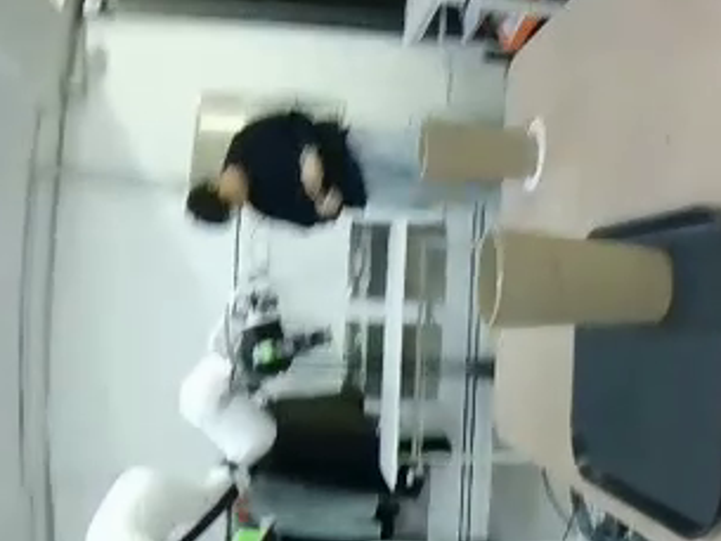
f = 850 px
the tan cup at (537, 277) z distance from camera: 67.7 cm
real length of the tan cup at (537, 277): 16.9 cm
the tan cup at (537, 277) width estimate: 7.1 cm
